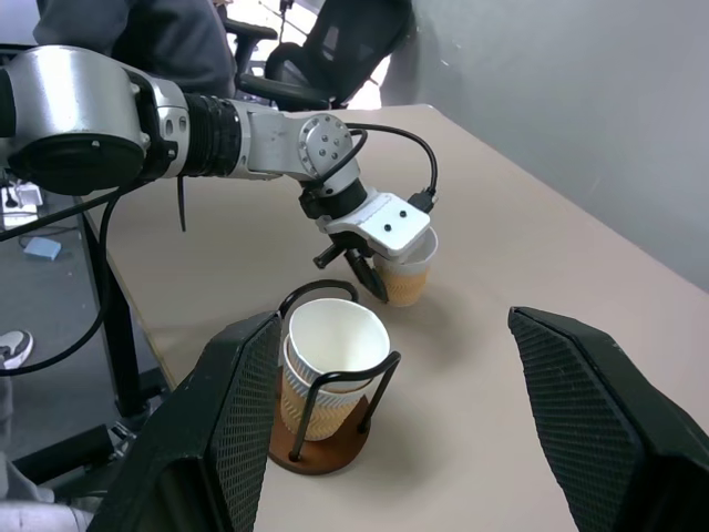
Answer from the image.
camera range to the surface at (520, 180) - 32.9 inches
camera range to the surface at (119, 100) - 10.2 inches
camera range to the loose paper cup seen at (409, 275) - 17.4 inches
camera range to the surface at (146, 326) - 16.8 inches
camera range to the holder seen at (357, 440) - 14.2 inches
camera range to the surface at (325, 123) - 14.5 inches
